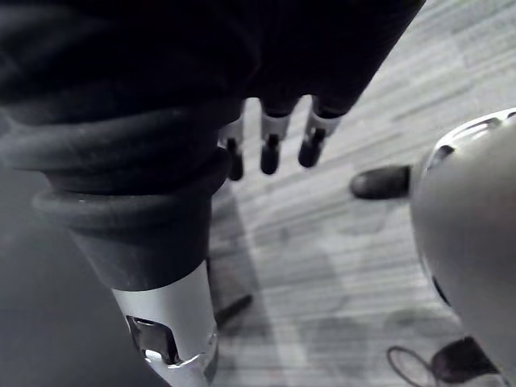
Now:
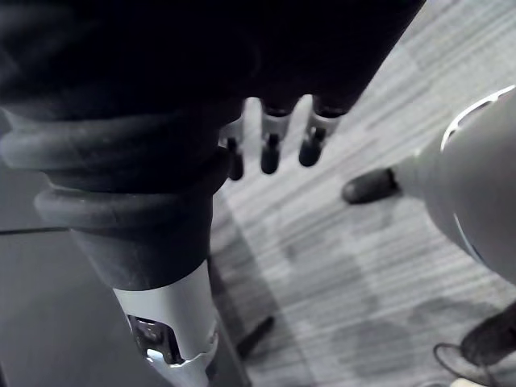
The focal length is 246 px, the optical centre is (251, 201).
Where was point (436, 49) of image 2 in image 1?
[487, 47]
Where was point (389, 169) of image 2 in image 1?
[407, 168]
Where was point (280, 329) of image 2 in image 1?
[257, 309]
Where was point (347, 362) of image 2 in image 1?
[314, 352]
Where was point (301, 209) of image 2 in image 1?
[303, 193]
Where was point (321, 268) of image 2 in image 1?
[311, 257]
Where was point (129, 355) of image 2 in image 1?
[96, 306]
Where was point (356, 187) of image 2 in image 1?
[367, 180]
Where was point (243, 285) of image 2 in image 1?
[229, 259]
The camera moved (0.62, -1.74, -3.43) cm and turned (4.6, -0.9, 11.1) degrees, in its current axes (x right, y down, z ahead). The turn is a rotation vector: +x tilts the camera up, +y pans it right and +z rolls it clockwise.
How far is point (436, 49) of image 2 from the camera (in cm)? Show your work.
In image 1: (487, 47)
Lens distortion: too large to triangulate
Depth by eye ≈ 47.5 cm
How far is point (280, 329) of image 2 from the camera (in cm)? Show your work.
In image 1: (257, 309)
Lens distortion: small
Corrected for the turn = (257, 309) rotated by (-4.6, 0.9, -11.1) degrees = (285, 330)
Shift in x = 285 − 280 = 5 px, too small to triangulate
Depth by eye ≈ 67.1 cm
